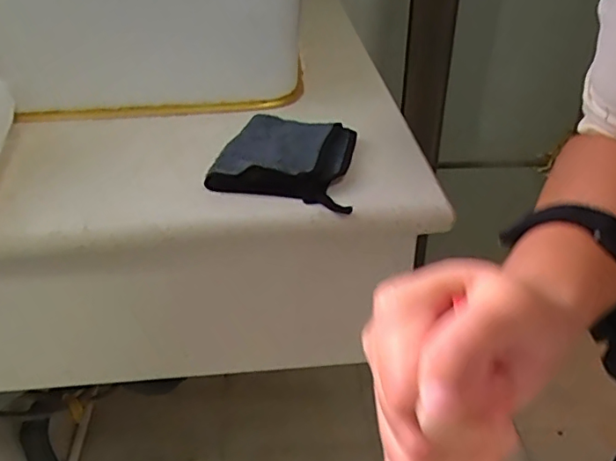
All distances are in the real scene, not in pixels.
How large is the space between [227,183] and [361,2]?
848mm

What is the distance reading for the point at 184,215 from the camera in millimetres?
435

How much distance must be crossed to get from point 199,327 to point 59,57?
27.6 cm

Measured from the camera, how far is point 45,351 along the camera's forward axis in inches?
20.35

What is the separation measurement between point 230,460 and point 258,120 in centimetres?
79.2

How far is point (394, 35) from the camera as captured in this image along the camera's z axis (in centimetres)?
122.6

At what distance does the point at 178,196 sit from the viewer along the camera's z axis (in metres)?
0.451

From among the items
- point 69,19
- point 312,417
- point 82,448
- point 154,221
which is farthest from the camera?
point 312,417

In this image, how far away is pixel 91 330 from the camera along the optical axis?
510 millimetres

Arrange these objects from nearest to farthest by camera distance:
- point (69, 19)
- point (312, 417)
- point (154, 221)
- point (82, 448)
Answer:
point (154, 221)
point (69, 19)
point (82, 448)
point (312, 417)

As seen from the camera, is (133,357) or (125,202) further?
(133,357)

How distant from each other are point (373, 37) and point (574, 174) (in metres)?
0.940

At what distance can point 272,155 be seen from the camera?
483 millimetres

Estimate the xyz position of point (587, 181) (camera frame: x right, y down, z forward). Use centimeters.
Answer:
(16.8, -2.9, 33.3)

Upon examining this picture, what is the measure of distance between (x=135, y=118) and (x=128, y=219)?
18.0 cm

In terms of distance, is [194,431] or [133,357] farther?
[194,431]

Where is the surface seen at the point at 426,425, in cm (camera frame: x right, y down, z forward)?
(4.0, 6.6, 18.8)

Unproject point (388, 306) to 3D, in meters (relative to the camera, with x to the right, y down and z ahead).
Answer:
(0.032, 0.030, 0.220)

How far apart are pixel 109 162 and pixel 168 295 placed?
13.1cm

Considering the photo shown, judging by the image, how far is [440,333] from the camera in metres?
0.195

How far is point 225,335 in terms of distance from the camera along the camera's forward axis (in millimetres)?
513

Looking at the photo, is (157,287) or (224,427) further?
(224,427)

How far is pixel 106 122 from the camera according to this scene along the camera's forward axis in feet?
1.859
